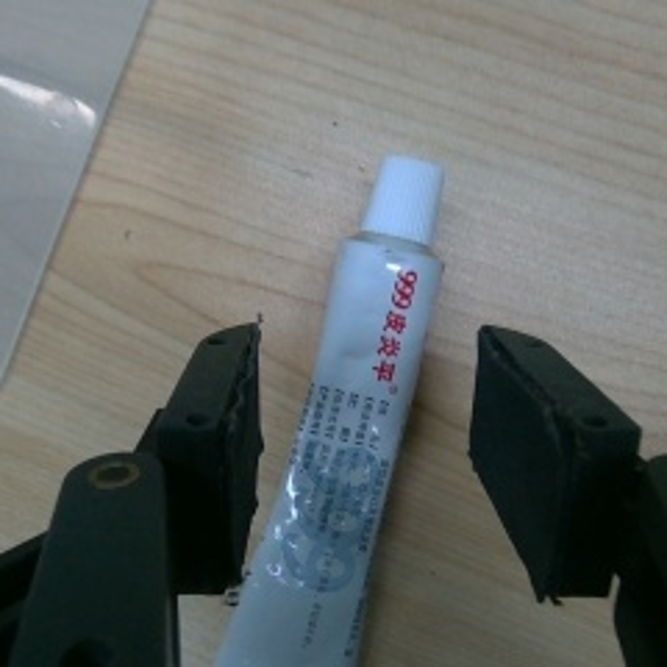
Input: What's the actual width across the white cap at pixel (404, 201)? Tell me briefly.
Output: 13mm or so.
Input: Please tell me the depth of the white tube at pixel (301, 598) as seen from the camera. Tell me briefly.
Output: Maybe 117mm.
